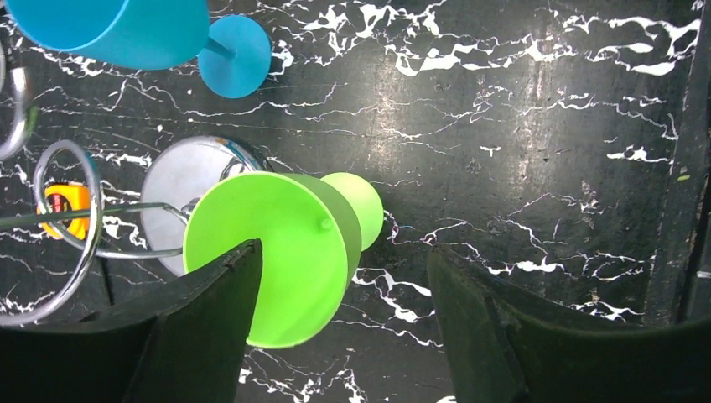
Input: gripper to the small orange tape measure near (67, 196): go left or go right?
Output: left
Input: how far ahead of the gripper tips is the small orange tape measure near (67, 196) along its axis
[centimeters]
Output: 16.1
